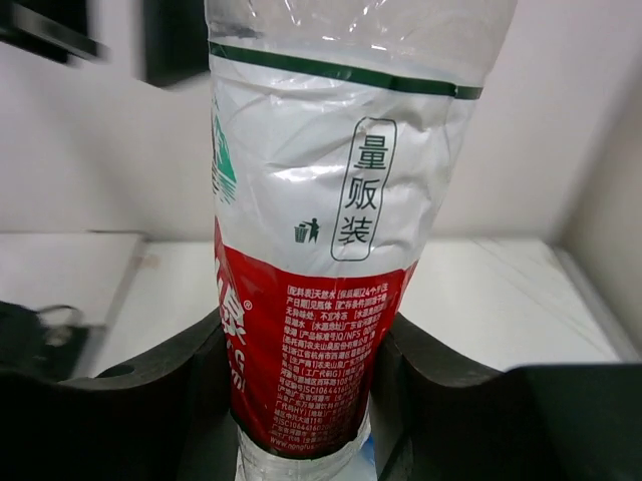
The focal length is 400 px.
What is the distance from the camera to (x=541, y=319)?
57.0 cm

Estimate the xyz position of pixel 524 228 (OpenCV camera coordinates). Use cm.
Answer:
(36.2, -2.6, 70.9)

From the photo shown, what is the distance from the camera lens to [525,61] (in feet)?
1.735

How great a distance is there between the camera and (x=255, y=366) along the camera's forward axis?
9.6 centimetres

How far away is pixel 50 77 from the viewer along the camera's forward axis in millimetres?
513

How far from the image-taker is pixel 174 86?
223 mm

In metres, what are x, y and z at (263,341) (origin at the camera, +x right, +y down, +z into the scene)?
(-0.014, 0.023, 0.092)

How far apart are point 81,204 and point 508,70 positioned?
0.681 metres

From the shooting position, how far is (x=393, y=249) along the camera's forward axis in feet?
0.277

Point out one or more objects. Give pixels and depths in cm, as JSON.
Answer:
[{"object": "label", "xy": [311, 331], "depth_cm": 8.8}]

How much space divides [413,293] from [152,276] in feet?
1.339

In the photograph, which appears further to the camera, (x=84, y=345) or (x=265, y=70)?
(x=84, y=345)

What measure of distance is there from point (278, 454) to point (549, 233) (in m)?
0.748

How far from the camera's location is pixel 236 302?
0.093 meters

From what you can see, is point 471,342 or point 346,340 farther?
point 471,342

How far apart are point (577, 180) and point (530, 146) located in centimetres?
12.1

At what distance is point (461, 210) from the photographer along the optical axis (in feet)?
2.224

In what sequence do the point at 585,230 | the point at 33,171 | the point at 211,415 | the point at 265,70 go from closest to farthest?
the point at 265,70
the point at 211,415
the point at 33,171
the point at 585,230
